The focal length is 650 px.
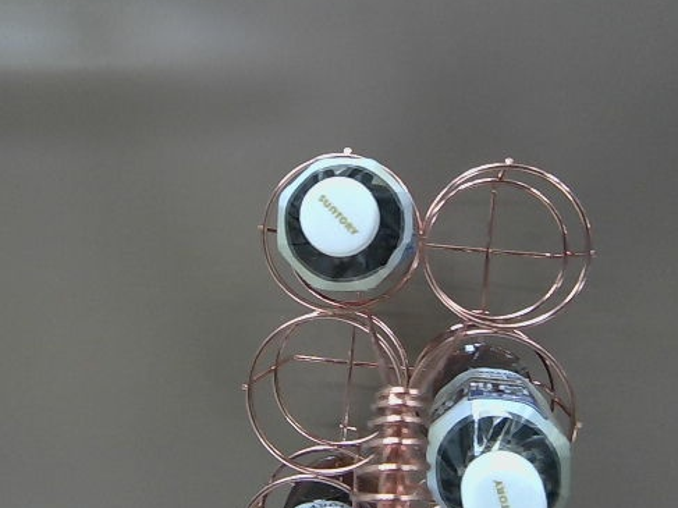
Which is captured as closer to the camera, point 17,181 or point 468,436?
point 468,436

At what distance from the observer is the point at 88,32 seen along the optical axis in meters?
0.504

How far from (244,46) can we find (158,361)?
252 millimetres

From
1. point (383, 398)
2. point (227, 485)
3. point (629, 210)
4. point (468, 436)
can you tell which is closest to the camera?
point (468, 436)

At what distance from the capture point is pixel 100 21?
19.78 inches

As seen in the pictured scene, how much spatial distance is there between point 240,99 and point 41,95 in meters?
0.161

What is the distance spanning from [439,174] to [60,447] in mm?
365

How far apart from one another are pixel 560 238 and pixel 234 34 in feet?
0.949

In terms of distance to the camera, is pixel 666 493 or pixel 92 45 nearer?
pixel 666 493

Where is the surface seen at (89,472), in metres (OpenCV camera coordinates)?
(-0.196, 0.172, 0.512)

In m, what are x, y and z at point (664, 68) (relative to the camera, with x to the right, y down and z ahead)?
(0.235, -0.133, 0.465)

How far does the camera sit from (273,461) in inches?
19.62

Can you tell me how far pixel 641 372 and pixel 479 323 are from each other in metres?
0.152

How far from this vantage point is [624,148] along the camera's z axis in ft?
1.538

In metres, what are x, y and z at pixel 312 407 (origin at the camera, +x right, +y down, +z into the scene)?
(-0.020, 0.116, 0.495)

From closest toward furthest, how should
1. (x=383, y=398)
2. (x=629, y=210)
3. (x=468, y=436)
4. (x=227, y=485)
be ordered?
(x=468, y=436)
(x=383, y=398)
(x=629, y=210)
(x=227, y=485)

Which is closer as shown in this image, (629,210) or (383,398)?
(383,398)

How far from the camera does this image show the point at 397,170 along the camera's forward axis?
48.5cm

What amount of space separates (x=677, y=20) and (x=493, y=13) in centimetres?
13.0

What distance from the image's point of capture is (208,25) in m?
0.495

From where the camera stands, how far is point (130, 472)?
509 millimetres

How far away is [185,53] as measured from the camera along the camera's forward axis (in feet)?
1.631

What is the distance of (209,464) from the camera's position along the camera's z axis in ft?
1.651
